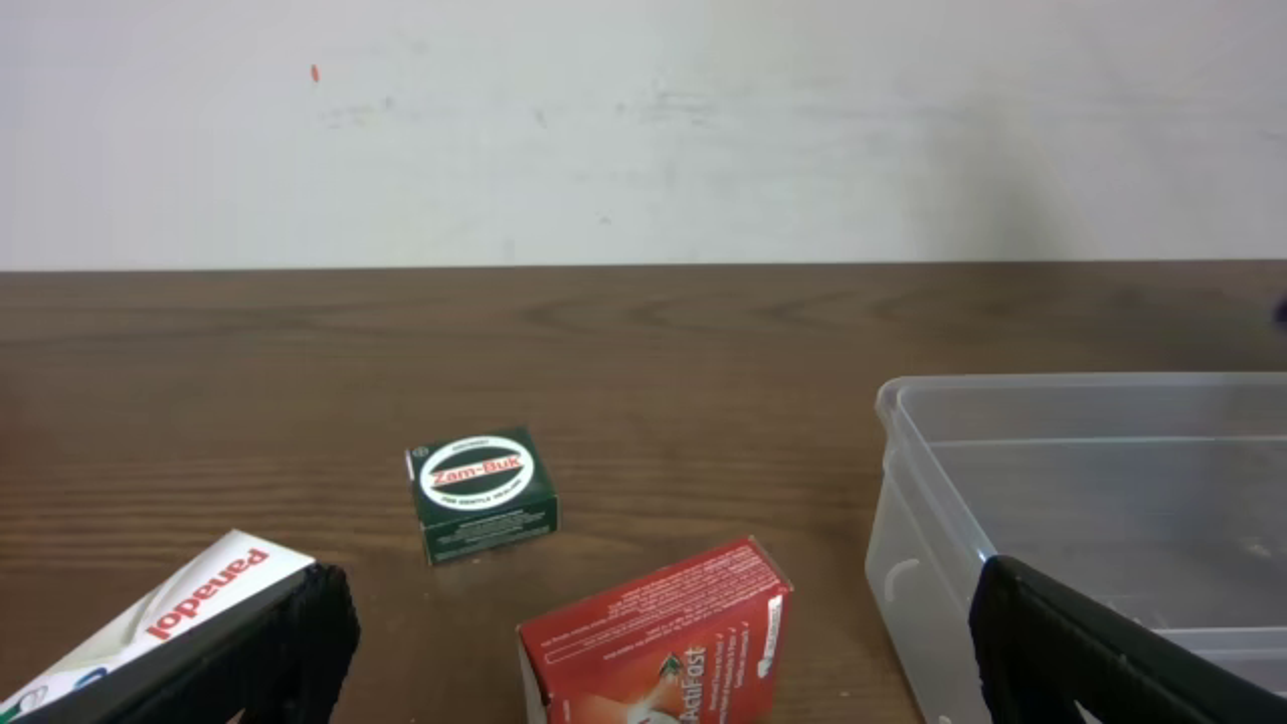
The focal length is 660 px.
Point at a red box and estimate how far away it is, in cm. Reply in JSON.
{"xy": [654, 654], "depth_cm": 19.5}
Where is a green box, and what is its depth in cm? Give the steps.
Position in the image: (485, 495)
Edges: (417, 507), (548, 476)
Apparent size = √((548 - 417)² + (507 - 476)²) = 135 px
Actual size ≈ 6.3 cm
Distance = focal length · actual size / apparent size = 660 · 6.3 / 135 = 30.8 cm
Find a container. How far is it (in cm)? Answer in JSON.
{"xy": [1107, 475], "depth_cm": 30.0}
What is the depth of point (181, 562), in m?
0.304
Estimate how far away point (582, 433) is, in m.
0.397
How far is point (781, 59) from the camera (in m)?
0.536
